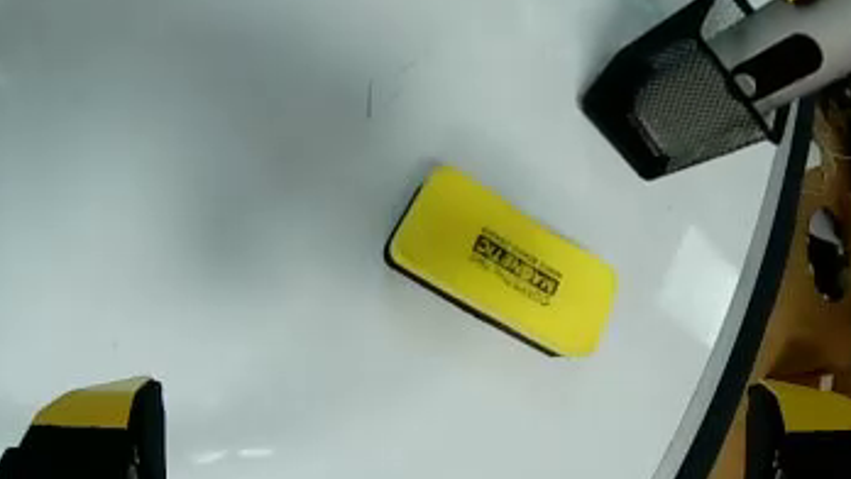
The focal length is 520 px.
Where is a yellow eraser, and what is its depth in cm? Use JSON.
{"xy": [460, 240], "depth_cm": 22.2}
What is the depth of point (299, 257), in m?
0.222
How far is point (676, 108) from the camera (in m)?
0.266
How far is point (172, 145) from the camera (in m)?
0.215
